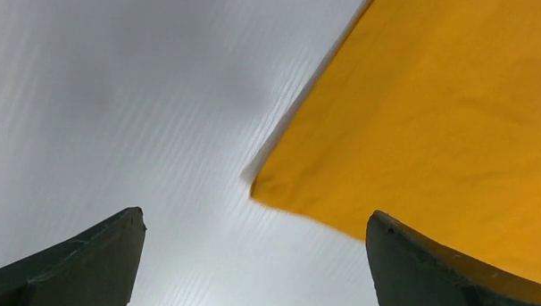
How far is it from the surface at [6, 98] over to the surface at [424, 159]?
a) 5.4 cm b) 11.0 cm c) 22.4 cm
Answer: c
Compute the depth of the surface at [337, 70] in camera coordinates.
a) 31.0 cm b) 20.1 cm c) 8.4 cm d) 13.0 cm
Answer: b
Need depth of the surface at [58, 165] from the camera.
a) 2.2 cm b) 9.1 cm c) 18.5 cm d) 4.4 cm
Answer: c
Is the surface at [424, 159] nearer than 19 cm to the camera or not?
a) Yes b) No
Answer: b
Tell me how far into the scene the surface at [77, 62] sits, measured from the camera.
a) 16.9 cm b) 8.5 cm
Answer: a
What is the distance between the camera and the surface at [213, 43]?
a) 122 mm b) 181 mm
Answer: b
